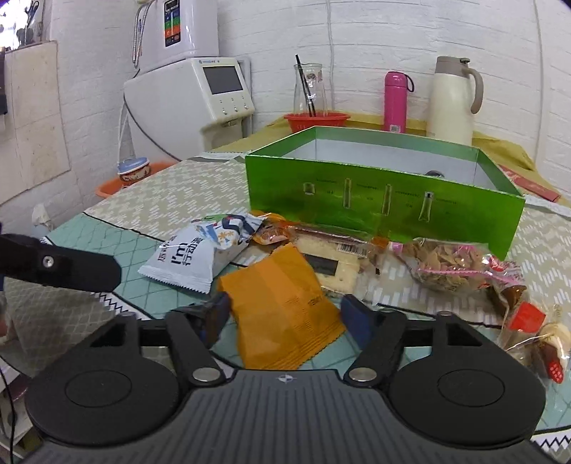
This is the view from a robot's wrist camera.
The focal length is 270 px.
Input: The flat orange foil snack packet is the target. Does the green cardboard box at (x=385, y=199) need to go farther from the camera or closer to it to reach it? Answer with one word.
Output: Closer
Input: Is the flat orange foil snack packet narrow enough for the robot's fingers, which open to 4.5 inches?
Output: Yes
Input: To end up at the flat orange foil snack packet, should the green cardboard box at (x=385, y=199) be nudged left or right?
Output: Left
